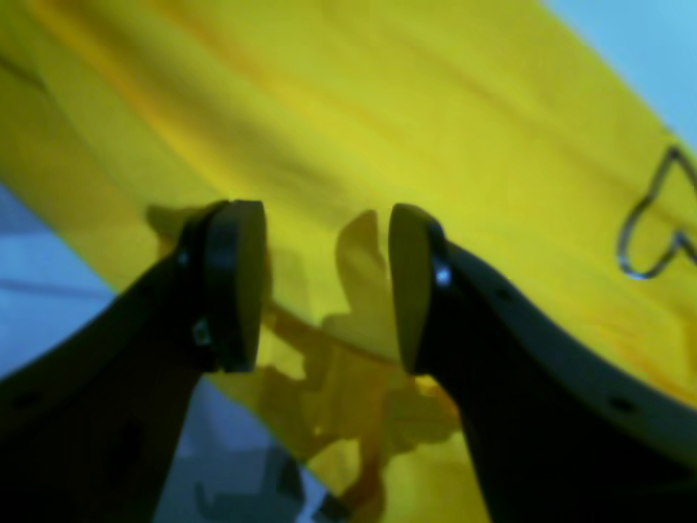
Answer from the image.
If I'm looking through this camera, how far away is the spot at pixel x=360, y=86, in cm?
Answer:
I'd estimate 15.3 cm.
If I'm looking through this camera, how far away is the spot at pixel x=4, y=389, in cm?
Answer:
I'd estimate 5.3 cm.
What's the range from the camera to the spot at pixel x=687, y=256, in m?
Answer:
Roughly 0.164 m.
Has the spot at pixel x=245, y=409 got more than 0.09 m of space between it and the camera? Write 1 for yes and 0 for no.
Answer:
1
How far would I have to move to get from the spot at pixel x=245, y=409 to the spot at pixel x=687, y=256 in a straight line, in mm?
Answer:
They're about 189 mm apart.
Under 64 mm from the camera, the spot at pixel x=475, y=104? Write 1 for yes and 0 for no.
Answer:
0
